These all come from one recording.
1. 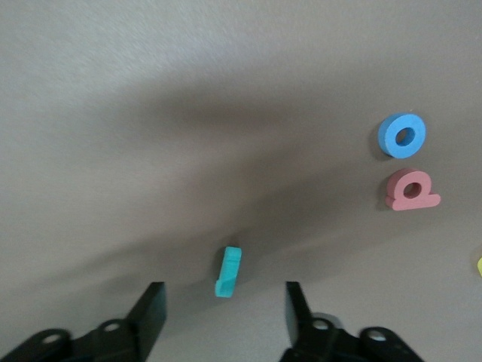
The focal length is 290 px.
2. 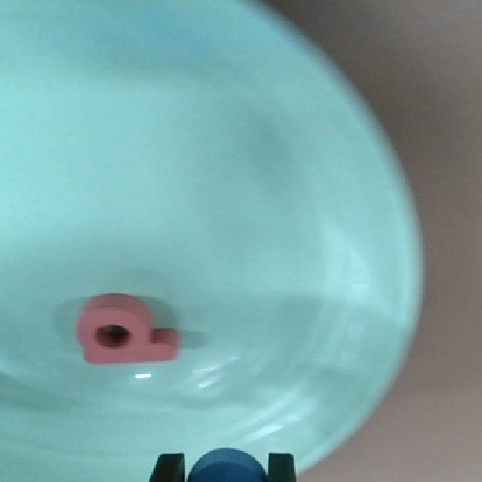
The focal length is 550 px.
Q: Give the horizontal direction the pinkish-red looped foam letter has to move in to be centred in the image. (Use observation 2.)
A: Right.
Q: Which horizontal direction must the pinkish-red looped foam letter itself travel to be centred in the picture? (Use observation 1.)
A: Left.
